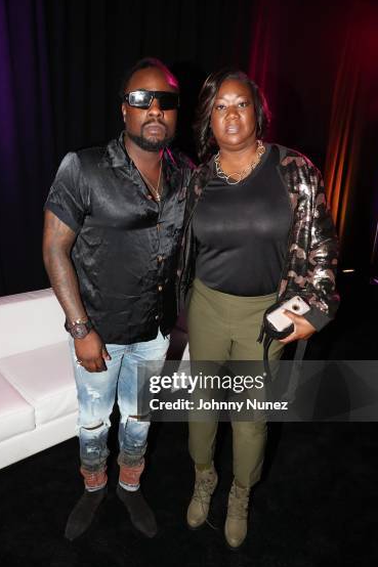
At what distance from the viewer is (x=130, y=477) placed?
223 centimetres

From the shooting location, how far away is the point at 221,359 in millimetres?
2015

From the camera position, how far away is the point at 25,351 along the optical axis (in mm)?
2899

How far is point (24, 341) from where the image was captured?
9.47 ft

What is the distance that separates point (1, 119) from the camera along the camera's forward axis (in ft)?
9.73

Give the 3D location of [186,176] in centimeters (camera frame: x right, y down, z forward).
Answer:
(-1, -48, 202)

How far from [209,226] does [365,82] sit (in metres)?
5.48

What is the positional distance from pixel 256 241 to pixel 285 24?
4.03 metres

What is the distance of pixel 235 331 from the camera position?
1903 mm

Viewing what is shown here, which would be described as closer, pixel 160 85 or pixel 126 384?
pixel 160 85

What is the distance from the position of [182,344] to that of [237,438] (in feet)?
4.25

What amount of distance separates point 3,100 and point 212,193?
6.18ft

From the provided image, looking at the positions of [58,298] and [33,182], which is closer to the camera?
[58,298]

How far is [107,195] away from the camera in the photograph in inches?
67.9

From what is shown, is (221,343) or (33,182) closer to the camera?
(221,343)

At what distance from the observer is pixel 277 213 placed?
1.77 meters

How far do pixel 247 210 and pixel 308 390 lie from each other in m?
2.22

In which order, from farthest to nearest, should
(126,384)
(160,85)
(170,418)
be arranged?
(170,418)
(126,384)
(160,85)

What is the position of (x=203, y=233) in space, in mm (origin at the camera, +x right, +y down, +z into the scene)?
(59, -203, 1844)

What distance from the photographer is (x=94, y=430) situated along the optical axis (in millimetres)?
2047

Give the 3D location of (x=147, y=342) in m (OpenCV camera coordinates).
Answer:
(-0.19, 0.27, 2.03)

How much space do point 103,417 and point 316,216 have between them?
4.20 feet

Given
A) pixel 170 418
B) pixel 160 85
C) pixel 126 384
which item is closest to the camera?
pixel 160 85
